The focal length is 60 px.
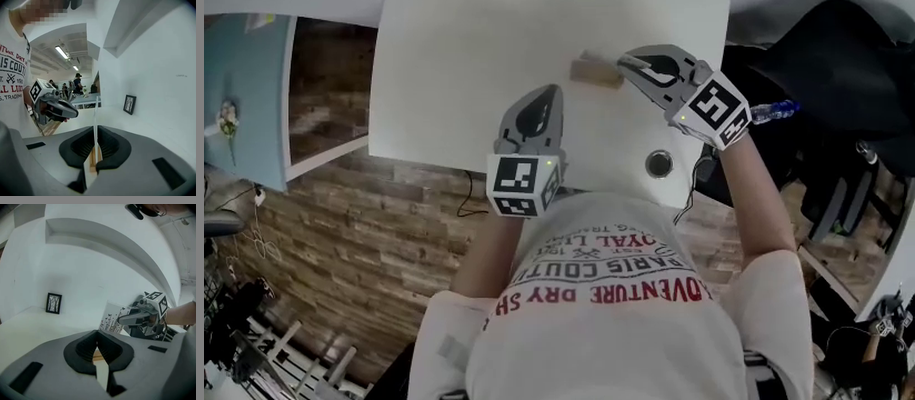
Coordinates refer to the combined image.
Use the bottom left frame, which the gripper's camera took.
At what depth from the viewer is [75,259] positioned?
14.35 inches

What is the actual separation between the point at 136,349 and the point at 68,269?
511 millimetres

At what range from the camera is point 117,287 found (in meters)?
0.51

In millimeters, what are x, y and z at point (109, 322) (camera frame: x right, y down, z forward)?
(36, 67, 177)

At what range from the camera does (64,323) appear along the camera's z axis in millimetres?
443

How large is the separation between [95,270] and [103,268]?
73mm

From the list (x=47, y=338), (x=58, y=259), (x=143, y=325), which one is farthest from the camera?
(x=47, y=338)

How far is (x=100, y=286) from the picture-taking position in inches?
18.29

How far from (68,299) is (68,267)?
0.25 m

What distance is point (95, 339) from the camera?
0.10 metres

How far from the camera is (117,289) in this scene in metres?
0.51

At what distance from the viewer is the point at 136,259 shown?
1.603ft

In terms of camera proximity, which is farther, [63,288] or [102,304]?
[102,304]

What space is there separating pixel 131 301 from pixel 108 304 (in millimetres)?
535

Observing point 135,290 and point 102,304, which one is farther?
point 135,290

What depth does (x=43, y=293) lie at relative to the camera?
354 millimetres

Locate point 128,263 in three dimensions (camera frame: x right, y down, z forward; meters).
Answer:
(0.306, -0.386, 0.479)
